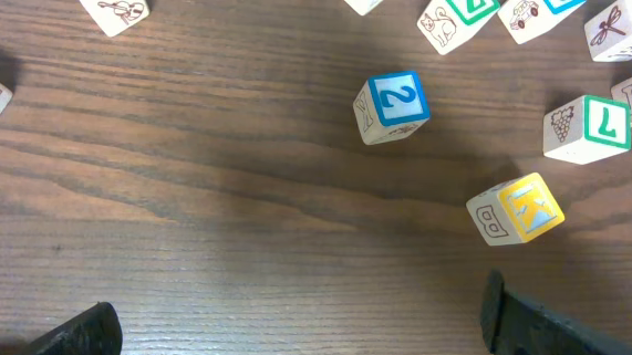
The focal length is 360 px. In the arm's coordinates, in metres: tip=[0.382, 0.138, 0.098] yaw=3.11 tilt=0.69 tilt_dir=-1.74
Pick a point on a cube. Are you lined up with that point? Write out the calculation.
Cube: pixel (588, 125)
Where the gripper would land, going straight down: (271, 308)
Error right in the picture ≈ 0.180 m
Error up in the picture ≈ 0.104 m
Picture right, in the arm's axes = (cos(yaw), sin(yaw)) = (cos(3.11), sin(3.11)) = (-1.000, 0.032)
Picture up, in the arm's axes = (-sin(yaw), cos(yaw)) = (-0.032, -1.000)
Move = error right * picture right + error up * picture up = 0.180 * (-1.000, 0.032) + 0.104 * (-0.032, -1.000) = (-0.183, -0.098) m
Target = tip + move = (0.382, 0.138) + (-0.183, -0.098) = (0.199, 0.040) m
Length of the move = sqrt((-0.183)^2 + (-0.098)^2) = 0.208 m
Lined up (within 0.02 m)? 0.208 >= 0.02, so no
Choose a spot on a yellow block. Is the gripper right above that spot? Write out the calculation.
Yellow block: pixel (534, 211)
Where the gripper would land, going straight down: (271, 308)
Error right in the picture ≈ 0.137 m
Error up in the picture ≈ 0.051 m
Picture right, in the arm's axes = (cos(yaw), sin(yaw)) = (cos(3.11), sin(3.11)) = (-1.000, 0.032)
Picture up, in the arm's axes = (-sin(yaw), cos(yaw)) = (-0.032, -1.000)
Move = error right * picture right + error up * picture up = 0.137 * (-1.000, 0.032) + 0.051 * (-0.032, -1.000) = (-0.139, -0.047) m
Target = tip + move = (0.382, 0.138) + (-0.139, -0.047) = (0.243, 0.091) m
Length of the move = sqrt((-0.139)^2 + (-0.047)^2) = 0.147 m
Lined up (within 0.02 m)? 0.147 >= 0.02, so no
